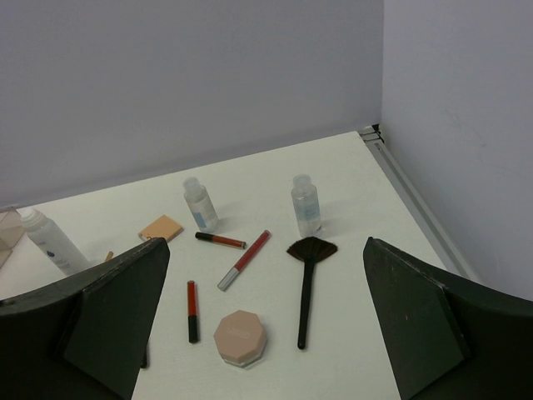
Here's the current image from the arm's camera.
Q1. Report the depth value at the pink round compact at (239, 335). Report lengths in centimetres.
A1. Depth: 42.0 centimetres.

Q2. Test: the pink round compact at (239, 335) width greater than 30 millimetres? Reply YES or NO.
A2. YES

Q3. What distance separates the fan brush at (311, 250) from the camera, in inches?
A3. I'd say 20.8 inches.

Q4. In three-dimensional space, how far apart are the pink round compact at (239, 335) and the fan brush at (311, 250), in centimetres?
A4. About 17.9 centimetres apart.

